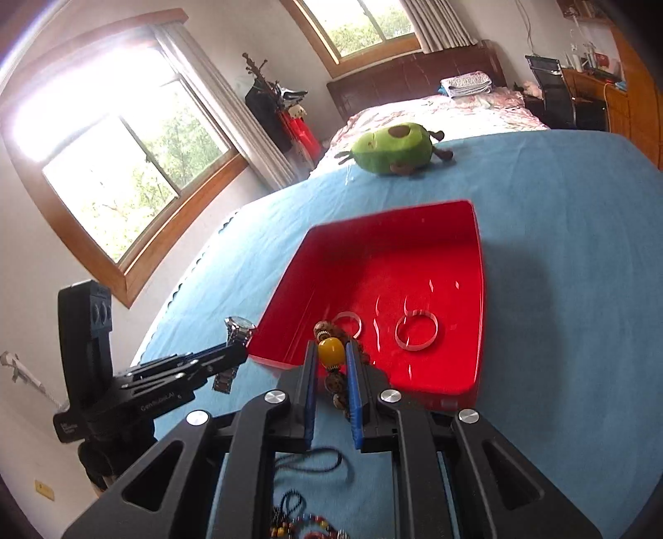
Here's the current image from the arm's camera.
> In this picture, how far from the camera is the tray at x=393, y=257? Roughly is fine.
36 cm
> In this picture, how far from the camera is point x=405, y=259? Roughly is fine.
35 cm
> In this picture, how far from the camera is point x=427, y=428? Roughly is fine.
6 cm
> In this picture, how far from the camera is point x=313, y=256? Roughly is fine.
40 cm
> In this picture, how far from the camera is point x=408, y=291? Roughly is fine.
31 cm
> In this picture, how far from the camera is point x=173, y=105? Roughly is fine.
137 cm
